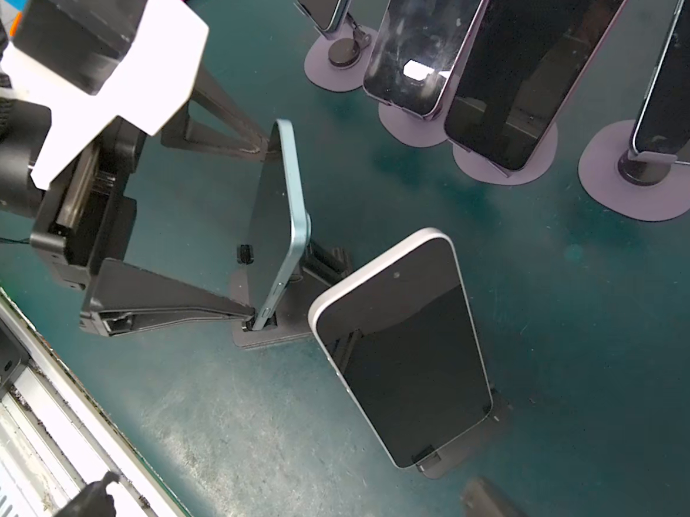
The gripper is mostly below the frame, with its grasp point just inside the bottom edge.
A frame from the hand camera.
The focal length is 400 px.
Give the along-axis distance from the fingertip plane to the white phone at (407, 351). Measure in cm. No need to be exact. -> Around 10 centimeters
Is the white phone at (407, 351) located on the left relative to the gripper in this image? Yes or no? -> No
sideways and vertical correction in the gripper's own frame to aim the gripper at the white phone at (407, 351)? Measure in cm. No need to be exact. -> Right: 6 centimeters, down: 3 centimeters
